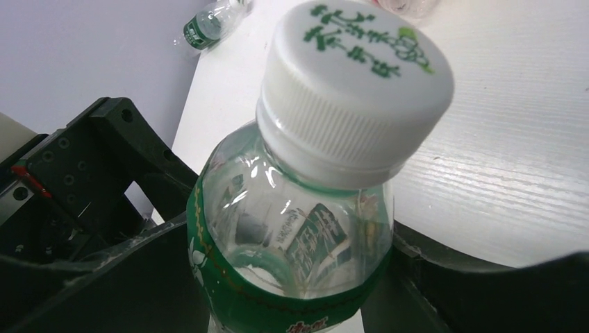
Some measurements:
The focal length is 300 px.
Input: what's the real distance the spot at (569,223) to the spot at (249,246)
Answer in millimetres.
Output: Roughly 254 mm.
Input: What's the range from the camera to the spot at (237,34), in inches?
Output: 24.1 in, roughly.
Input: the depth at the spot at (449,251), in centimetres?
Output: Roughly 8.1 cm.
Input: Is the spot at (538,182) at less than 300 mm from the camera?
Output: Yes.
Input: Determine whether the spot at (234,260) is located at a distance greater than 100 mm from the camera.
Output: No.
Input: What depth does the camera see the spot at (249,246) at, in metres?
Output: It's roughly 0.072 m from the lens.
